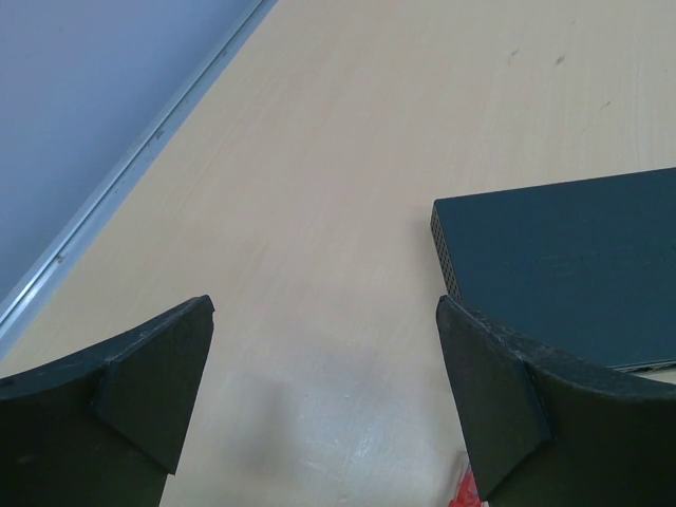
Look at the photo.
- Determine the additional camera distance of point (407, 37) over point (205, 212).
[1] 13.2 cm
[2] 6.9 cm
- [2] 6.9 cm
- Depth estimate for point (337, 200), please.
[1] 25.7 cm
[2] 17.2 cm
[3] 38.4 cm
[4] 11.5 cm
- [1] 25.7 cm
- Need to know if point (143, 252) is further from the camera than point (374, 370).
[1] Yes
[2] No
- [1] Yes
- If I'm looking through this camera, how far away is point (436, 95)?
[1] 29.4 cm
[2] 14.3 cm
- [1] 29.4 cm
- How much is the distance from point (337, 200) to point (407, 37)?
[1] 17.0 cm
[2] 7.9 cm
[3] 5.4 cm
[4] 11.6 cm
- [1] 17.0 cm
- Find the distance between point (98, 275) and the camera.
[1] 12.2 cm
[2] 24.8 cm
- [2] 24.8 cm
